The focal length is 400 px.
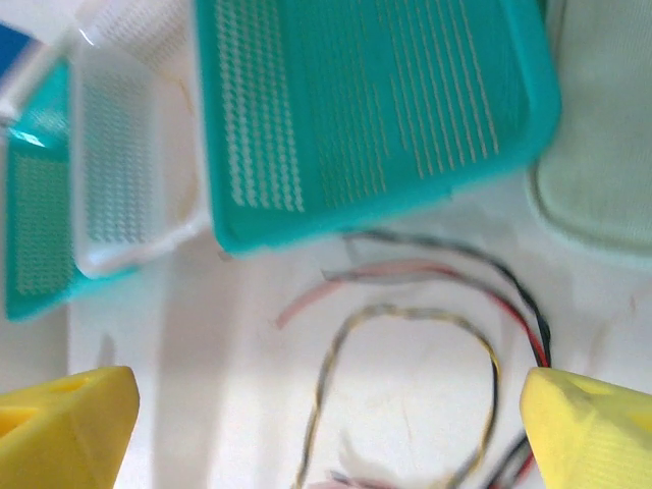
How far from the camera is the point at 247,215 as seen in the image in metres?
0.351

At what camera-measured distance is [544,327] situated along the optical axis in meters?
0.277

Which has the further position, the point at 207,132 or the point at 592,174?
the point at 207,132

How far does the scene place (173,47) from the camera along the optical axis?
564 millimetres

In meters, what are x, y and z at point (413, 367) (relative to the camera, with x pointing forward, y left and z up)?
(0.334, -0.075, -0.103)

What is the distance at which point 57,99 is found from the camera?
635 mm

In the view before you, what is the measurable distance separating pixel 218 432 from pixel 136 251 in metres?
0.234

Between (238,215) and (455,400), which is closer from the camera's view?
(455,400)

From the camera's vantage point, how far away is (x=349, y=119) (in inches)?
15.34

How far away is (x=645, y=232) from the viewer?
0.180m

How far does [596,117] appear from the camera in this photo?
19.7 centimetres

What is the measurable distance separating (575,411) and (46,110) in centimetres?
81.5

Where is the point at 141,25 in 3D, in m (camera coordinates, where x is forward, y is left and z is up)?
(0.532, 0.245, 0.293)

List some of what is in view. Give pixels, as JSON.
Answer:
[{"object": "cables", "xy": [418, 313]}]

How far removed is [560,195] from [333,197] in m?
0.223

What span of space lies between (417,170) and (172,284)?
373 millimetres

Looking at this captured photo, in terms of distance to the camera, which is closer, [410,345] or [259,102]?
[410,345]

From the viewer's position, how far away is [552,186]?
20.3 cm
